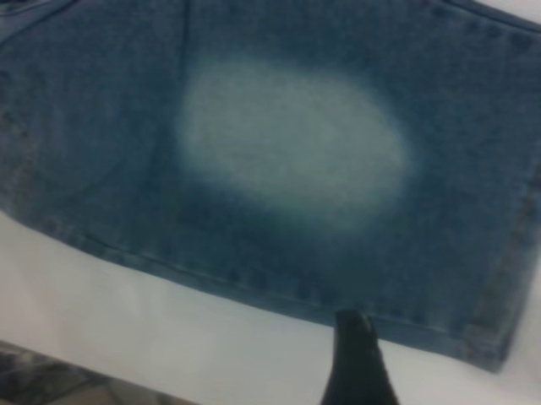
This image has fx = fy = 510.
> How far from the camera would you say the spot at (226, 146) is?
Roughly 354 millimetres.
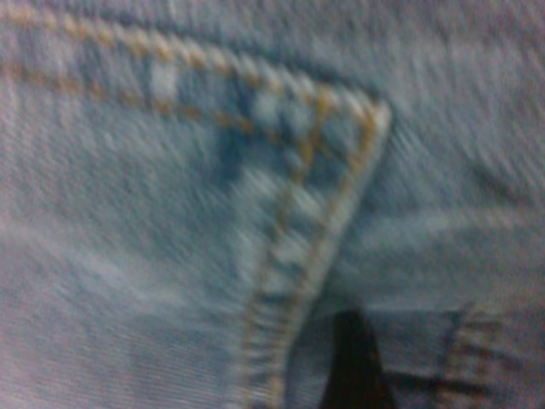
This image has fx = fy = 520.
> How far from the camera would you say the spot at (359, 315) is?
Roughly 120 millimetres.
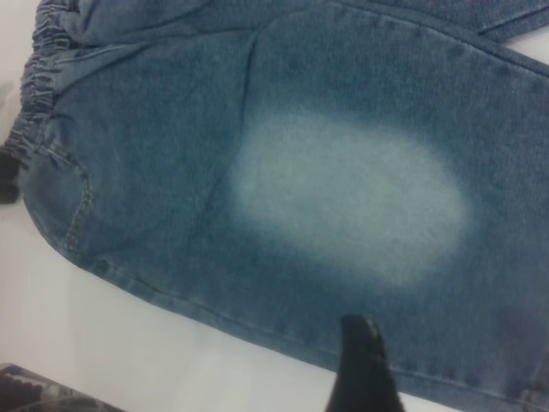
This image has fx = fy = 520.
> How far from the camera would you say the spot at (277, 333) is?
Roughly 352 millimetres.
